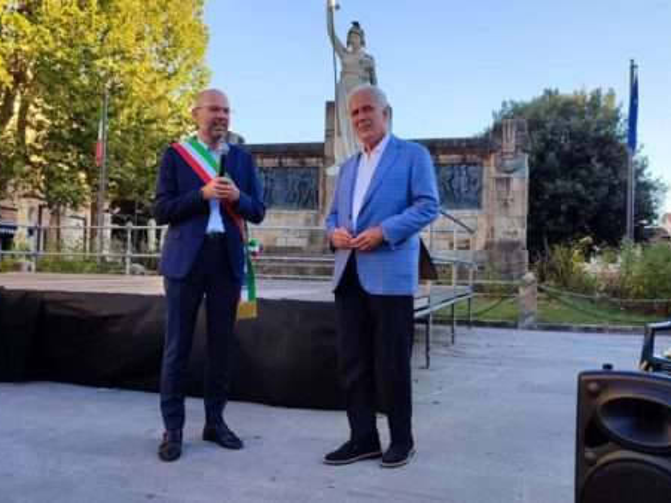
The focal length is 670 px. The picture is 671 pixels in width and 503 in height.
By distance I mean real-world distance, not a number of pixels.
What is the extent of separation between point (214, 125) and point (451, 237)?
13.1m

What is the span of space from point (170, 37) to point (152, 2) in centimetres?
161

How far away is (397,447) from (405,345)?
507mm

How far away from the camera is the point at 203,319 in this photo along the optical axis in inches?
190

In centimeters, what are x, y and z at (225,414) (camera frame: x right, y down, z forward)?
(-71, 106, 436)

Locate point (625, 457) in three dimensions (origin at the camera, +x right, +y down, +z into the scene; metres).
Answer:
(0.74, 0.53, 1.69)

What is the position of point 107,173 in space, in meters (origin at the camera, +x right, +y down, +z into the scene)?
(-7.97, -2.74, 23.65)

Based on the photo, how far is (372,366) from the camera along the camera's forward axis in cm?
343

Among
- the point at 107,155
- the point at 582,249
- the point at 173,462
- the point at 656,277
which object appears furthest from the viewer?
the point at 107,155

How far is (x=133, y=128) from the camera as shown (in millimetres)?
23848

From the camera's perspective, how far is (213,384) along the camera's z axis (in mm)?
3563

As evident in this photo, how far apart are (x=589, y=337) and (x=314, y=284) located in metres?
4.57

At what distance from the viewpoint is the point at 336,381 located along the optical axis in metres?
4.46

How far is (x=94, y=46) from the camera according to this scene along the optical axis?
73.4 feet

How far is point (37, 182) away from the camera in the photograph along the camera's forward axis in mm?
23208

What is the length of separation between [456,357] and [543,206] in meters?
21.6

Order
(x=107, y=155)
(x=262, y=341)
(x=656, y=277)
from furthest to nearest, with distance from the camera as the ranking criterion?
(x=107, y=155)
(x=656, y=277)
(x=262, y=341)

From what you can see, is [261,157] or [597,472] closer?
[597,472]

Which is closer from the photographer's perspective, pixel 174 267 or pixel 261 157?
pixel 174 267

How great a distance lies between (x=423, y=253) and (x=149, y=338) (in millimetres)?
2290

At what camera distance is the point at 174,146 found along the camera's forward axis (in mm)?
3519

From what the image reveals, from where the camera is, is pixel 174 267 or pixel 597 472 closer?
pixel 597 472

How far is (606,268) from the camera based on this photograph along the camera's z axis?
14694 millimetres
